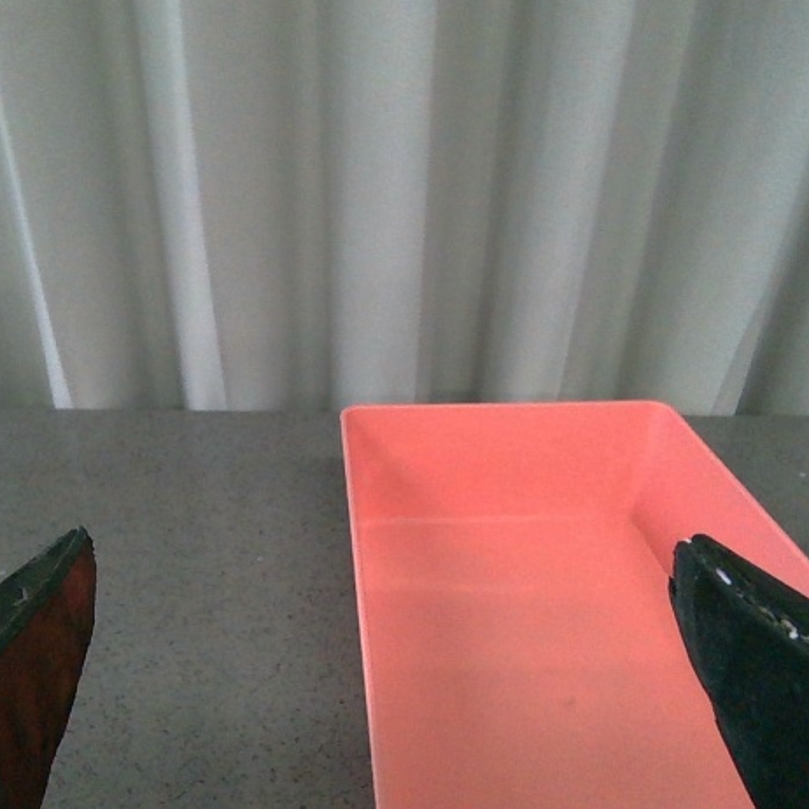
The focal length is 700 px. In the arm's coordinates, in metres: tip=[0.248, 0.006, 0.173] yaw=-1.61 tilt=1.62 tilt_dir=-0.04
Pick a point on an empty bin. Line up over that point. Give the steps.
Empty bin: at (543, 619)
Going straight down, the gripper lands: below the image
Gap right in the image ≈ 0.137 m
Gap up in the image ≈ 0.271 m
Image right, in the arm's axes = (cos(yaw), sin(yaw)) = (cos(-1.61), sin(-1.61)) = (-0.039, -0.999)
Image up, in the arm's axes = (-sin(yaw), cos(yaw)) = (0.999, -0.039)
Move = gap right · image right + gap up · image up = 0.137 · (-0.039, -0.999) + 0.271 · (0.999, -0.039) = (0.265, -0.147) m
Goal = tip + move = (0.248, 0.006) + (0.265, -0.147) = (0.513, -0.141) m
Distance to move = √(0.265² + (-0.147)²) = 0.303 m
Lined up before moving (within 0.02 m)? 0.303 ≥ 0.02, so no
